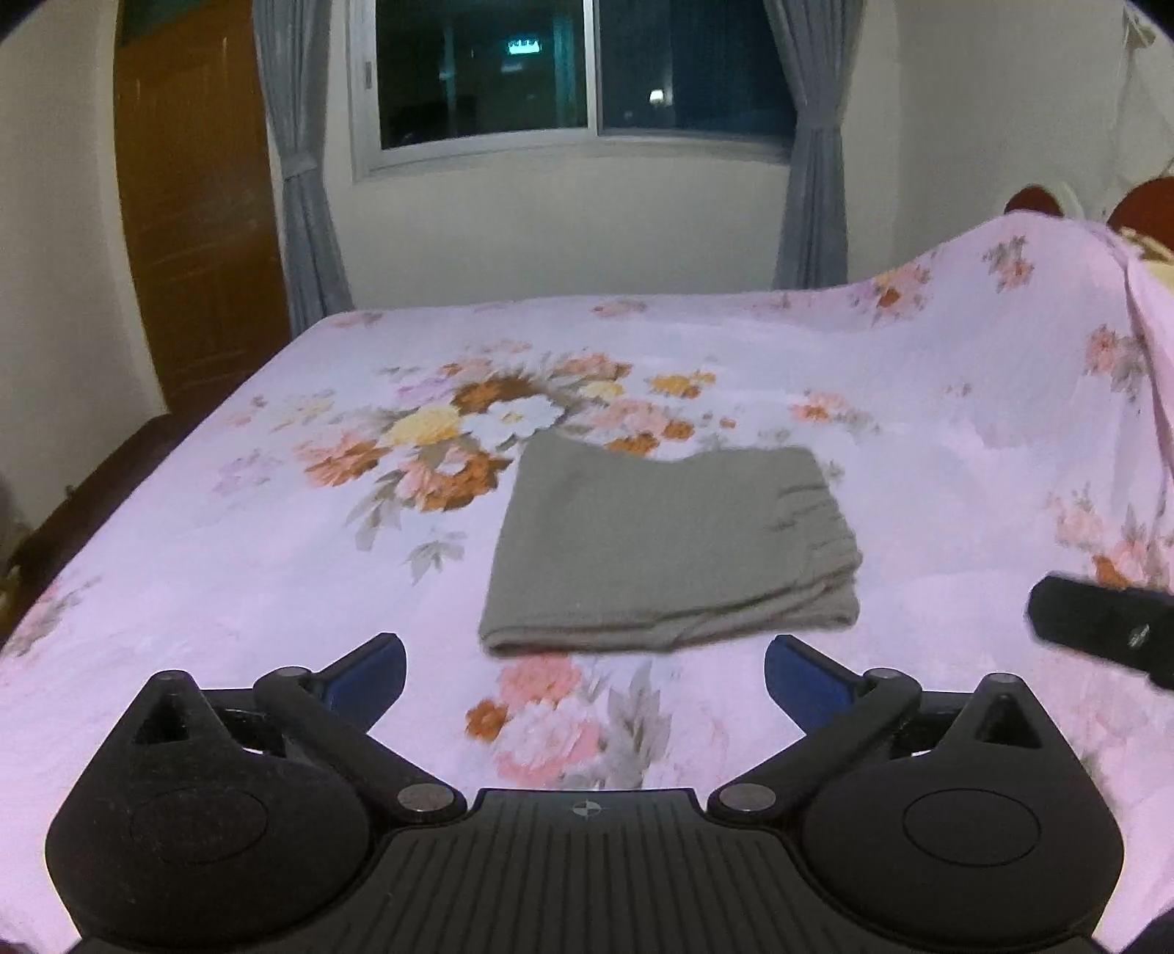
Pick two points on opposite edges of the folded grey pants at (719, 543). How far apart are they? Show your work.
True size ≈ 28.7 cm
Edge pixels: (497, 543), (856, 543)
Apparent size = 856 − 497 = 359 px
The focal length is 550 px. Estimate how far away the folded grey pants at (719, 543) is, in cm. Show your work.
Distance from the camera = focal length × true size / apparent size = 550 × 28.7 / 359 = 44.0 cm
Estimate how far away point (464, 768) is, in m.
0.31
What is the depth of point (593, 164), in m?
1.68
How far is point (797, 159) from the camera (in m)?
1.59
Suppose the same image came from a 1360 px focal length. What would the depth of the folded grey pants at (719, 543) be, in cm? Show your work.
Distance from the camera = focal length × true size / apparent size = 1360 × 28.7 / 359 = 108.7 cm
